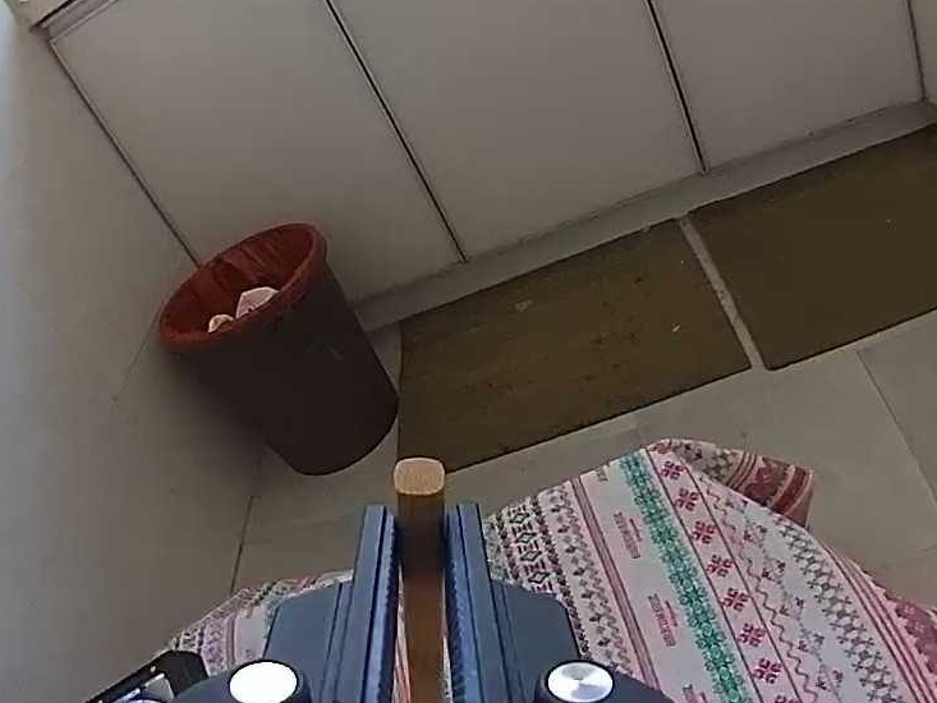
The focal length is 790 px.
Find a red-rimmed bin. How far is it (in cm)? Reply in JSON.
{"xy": [297, 367], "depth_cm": 103.5}
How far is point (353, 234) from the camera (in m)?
1.224
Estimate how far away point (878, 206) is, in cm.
102.7
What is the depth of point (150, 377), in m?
1.036
